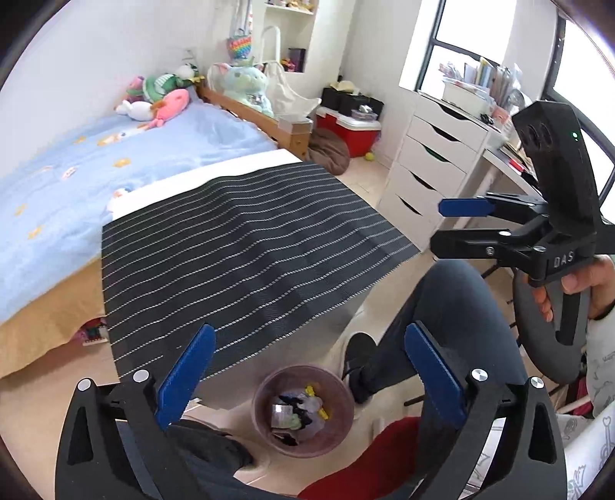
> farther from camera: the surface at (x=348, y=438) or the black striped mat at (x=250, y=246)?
the surface at (x=348, y=438)
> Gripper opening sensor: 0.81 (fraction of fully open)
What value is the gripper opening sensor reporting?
The gripper opening sensor reads 0.81 of fully open.
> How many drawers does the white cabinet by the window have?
Four drawers
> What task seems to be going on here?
Possibly tidying up a bedroom with hand-held grippers
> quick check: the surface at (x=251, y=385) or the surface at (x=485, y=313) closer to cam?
the surface at (x=485, y=313)
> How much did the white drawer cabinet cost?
I can't tell its price from the photo.
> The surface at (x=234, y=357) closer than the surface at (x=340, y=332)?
yes
